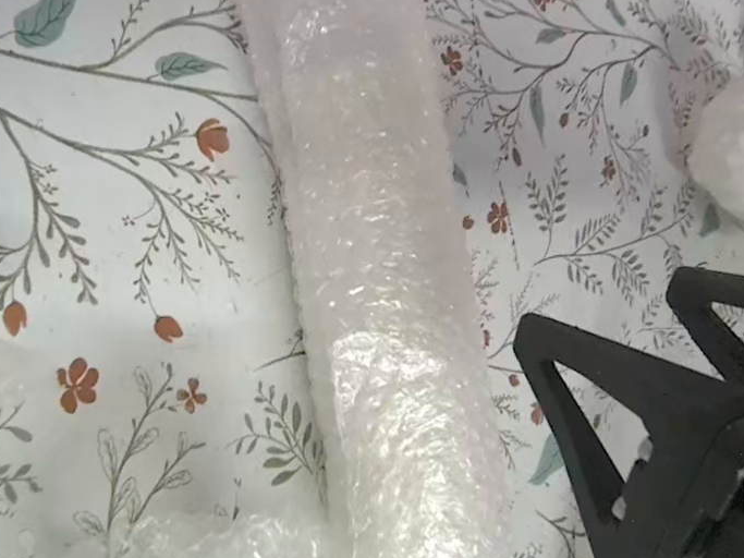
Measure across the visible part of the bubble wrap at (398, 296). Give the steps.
True size ≈ 7.0 cm
Edges: (300, 314), (470, 283)
Size in the image = sqrt((470 - 300)^2 + (314 - 283)^2) = 173 px
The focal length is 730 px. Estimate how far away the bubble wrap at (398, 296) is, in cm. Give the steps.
Depth = focal length * true size / size in the image = 730 * 7.0 / 173 = 29.5 cm
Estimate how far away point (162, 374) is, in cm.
27.2
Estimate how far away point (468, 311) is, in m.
0.299
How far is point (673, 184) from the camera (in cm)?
46.9
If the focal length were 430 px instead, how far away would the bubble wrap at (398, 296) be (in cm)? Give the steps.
Depth = focal length * true size / size in the image = 430 * 7.0 / 173 = 17.4 cm
